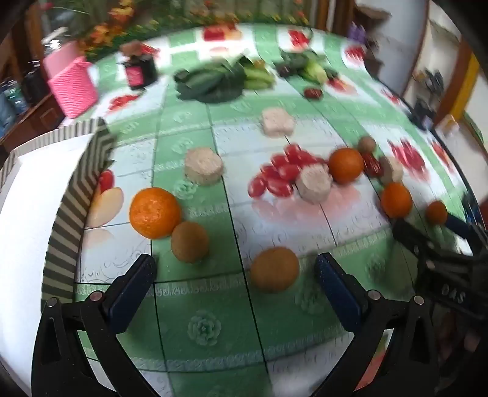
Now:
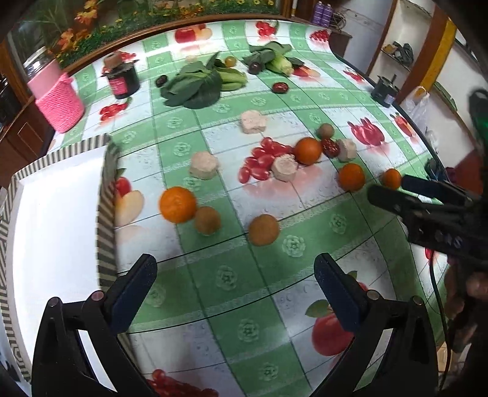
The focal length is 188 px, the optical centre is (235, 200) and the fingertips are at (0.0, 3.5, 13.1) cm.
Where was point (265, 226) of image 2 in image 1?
[278, 264]
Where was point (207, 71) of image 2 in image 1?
[230, 66]
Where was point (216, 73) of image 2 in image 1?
[239, 68]
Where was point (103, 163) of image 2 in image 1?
[85, 148]
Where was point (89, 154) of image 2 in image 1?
[81, 139]
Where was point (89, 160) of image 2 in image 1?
[81, 146]
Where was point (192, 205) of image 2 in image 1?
[172, 216]
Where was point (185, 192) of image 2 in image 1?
[167, 197]
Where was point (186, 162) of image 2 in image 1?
[184, 161]
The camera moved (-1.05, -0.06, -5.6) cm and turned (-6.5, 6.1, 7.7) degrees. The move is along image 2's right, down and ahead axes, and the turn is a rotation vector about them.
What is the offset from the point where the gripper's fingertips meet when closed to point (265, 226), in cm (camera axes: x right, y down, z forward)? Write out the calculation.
Same point in image 1: (278, 264)
Lens distortion: too large to triangulate
Estimated depth ≈ 15.1 cm
Right of the camera = (x - centre x) * depth / focal length = (265 - 235) * 15.1 / 188 = 2.4 cm
Down from the camera = (y - centre y) * depth / focal length = (226 - 200) * 15.1 / 188 = 2.1 cm
Offset = (right, down, depth) - fingertips = (2.4, 2.1, 15.1) - (0.0, 3.5, 13.1) = (2.4, -1.4, 2.0) cm
Would the fingertips close on that exact spot? no
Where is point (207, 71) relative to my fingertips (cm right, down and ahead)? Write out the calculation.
Same point in image 1: (230, 66)
Lens distortion: significant, but it mostly cancels in the depth
Without the rotation = (230, 66) rotated by (6.5, -6.1, -7.7) degrees = (187, 32)
Shift in y = 32 - 71 = -39 px
Pixels from centre = 32 - 200 = -168 px
Depth = (focal length * move down - pixels from centre * move ahead) / shift = (188 * (-0.06) - (-168) * (-5.6)) / (-39) = (-11.28 - 940.8) / (-39) = -952.08 / (-39) = 24.4 cm
Right of the camera ≈ -4.3 cm
Down from the camera ≈ -20.3 cm
Offset = (right, down, depth) - fingertips = (-4.3, -20.3, 24.4) - (0.0, 3.5, 13.1) = (-4.3, -23.8, 11.3) cm
Would the fingertips close on that exact spot? no
